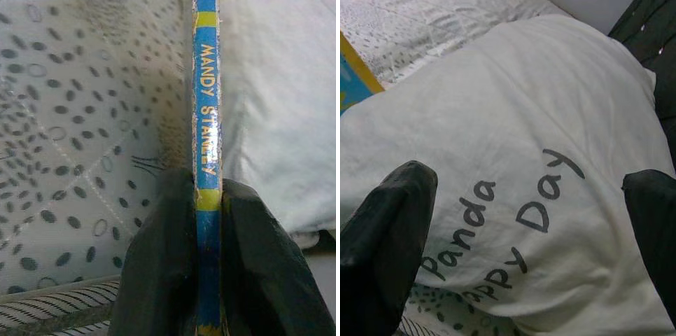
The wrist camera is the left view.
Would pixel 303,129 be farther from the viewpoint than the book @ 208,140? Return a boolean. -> True
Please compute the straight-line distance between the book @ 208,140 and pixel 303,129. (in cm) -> About 16.3 cm, straight-line.
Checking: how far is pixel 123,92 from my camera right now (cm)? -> 19.7 cm from the camera.
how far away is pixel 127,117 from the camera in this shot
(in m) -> I'd say 0.193 m.
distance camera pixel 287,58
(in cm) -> 23.0 cm.
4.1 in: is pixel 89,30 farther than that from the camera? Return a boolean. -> True
